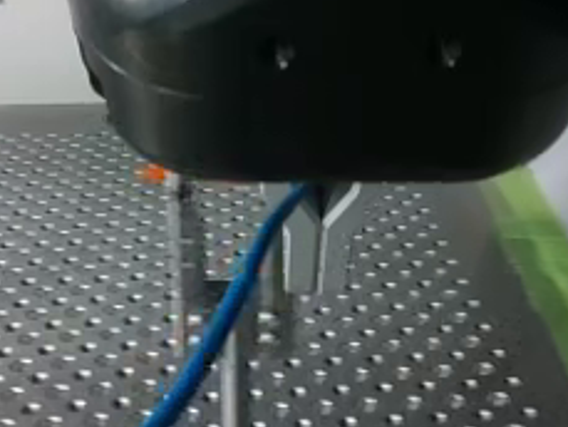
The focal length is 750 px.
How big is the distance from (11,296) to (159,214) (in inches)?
4.54

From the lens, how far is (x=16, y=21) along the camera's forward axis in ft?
3.42

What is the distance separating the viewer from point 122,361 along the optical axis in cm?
36.1

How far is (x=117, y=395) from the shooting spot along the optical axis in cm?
34.1

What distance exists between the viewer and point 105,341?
374mm

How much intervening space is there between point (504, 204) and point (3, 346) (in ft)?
1.05

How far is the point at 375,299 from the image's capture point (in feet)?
1.35

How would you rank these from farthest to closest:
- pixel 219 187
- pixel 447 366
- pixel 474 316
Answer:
pixel 219 187 > pixel 474 316 > pixel 447 366

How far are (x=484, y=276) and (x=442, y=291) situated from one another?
0.03m

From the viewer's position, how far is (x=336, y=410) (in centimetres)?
33.5

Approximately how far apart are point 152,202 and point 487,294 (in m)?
0.22

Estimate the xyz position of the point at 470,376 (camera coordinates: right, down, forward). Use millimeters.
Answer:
(88, 77, 357)

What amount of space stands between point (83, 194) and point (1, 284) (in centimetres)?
10.8

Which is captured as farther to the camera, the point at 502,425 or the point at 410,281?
the point at 410,281

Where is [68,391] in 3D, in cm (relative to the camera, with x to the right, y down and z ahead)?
(-10.0, 8.2, 34.3)

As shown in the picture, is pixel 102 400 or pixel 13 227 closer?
pixel 102 400

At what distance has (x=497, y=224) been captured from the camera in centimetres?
47.8

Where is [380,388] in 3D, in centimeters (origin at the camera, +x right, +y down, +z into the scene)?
(4.5, 8.2, 35.2)

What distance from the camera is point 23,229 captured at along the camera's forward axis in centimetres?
46.6

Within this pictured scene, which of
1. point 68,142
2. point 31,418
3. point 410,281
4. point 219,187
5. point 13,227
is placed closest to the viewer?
point 31,418

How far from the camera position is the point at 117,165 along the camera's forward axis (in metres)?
0.55

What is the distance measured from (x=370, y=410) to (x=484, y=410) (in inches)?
1.99

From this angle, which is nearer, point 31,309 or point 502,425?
point 502,425
